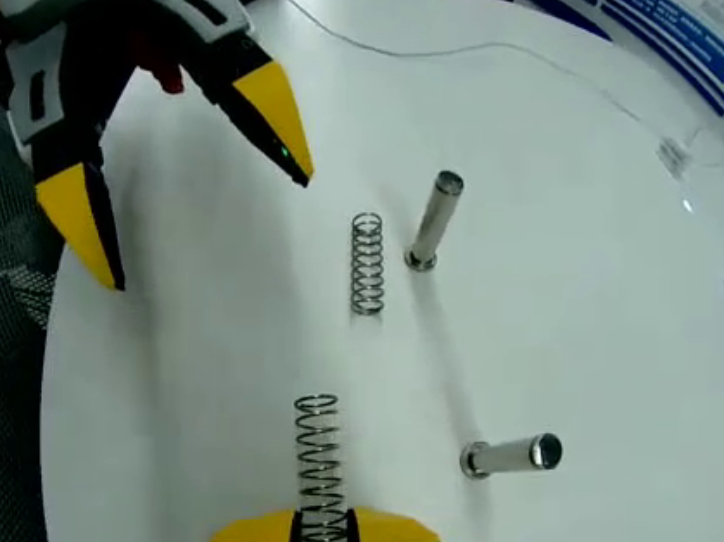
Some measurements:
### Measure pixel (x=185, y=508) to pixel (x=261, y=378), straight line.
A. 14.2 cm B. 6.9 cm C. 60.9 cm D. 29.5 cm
B

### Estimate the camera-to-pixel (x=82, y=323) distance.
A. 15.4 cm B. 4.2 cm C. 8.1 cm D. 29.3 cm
A

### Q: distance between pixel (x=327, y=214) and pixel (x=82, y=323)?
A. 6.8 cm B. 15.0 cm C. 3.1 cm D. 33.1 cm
B

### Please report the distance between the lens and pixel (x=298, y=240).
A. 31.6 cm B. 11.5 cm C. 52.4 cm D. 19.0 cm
D

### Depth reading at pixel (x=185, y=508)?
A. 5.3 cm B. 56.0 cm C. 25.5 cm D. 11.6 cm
D

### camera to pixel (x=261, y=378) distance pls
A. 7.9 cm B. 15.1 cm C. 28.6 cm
B

